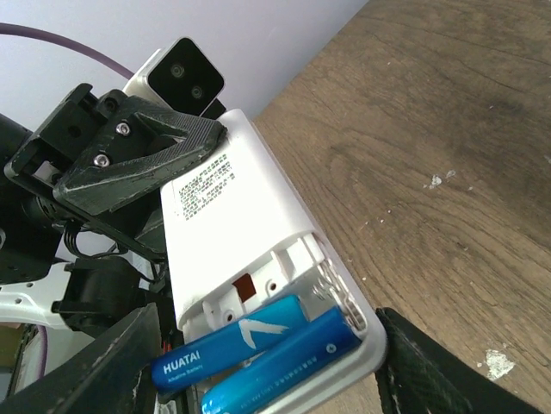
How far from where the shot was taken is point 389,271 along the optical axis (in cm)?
31.0

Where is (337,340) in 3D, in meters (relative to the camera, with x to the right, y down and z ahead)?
(0.014, 0.030, 0.075)

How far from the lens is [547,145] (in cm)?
27.4

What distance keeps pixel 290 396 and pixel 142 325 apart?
4.0 cm

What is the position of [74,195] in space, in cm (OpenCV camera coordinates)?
(-9.3, -0.5, 15.5)

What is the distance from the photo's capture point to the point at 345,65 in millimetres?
502

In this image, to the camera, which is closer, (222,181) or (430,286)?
(222,181)

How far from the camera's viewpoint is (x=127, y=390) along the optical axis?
0.078m

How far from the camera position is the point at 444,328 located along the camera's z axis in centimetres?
26.0

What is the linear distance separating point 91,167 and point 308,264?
0.121m

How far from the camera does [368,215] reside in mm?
353

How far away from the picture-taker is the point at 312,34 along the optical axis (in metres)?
0.612

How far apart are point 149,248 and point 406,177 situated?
0.870 feet

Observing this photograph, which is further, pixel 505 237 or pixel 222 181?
pixel 505 237

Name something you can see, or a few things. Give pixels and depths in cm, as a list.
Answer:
- batteries (284, 366): 7.7 cm
- printed label (202, 185): 13.3 cm

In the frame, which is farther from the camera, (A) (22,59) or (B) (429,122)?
(A) (22,59)

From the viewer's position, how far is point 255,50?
0.596 meters

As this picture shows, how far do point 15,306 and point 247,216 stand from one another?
365mm
